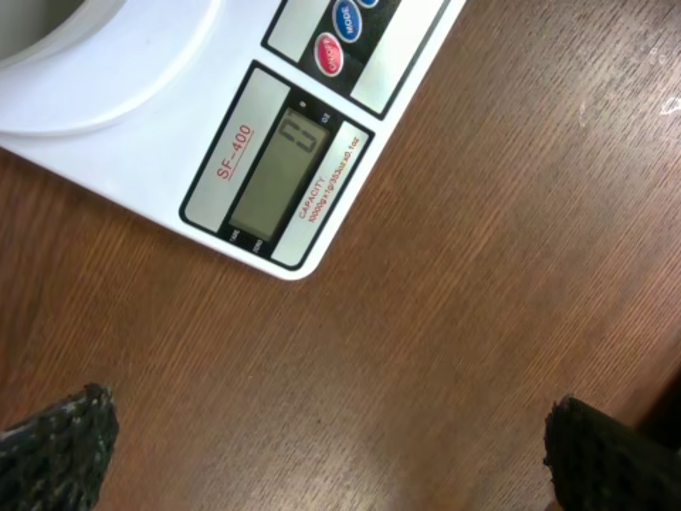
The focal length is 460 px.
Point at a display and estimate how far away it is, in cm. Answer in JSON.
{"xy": [292, 149], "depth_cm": 18.6}
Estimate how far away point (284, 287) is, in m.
0.22
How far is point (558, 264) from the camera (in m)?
0.23
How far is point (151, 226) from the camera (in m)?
0.20
